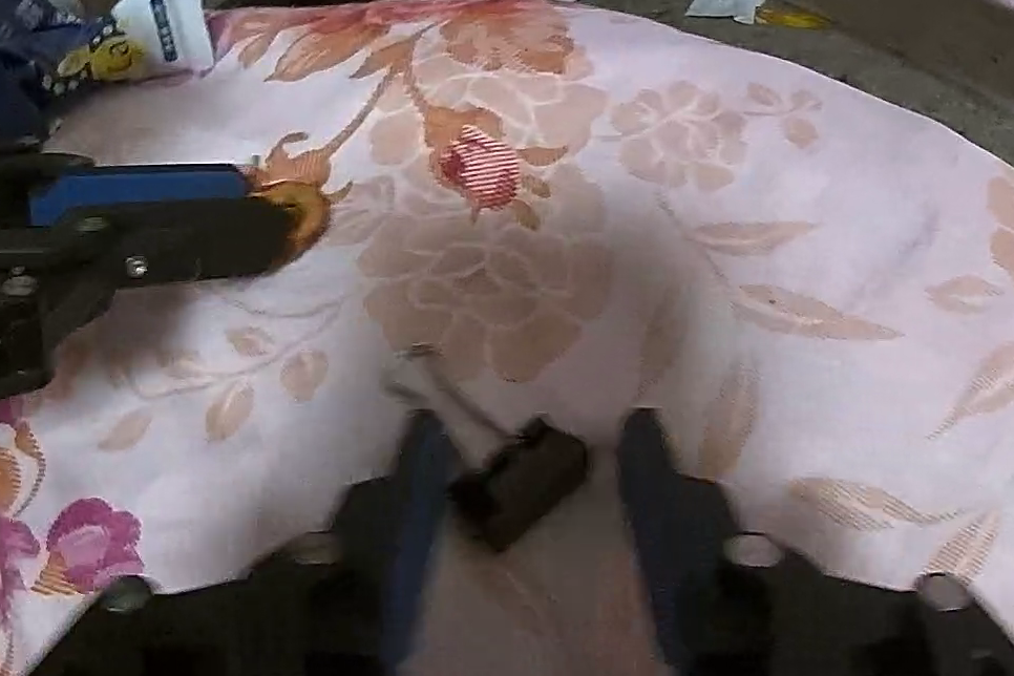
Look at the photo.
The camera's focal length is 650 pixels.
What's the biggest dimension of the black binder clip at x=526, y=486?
Approximately 27 mm.
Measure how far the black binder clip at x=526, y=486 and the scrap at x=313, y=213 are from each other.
Approximately 88 mm.
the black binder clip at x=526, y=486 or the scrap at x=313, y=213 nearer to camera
The black binder clip.
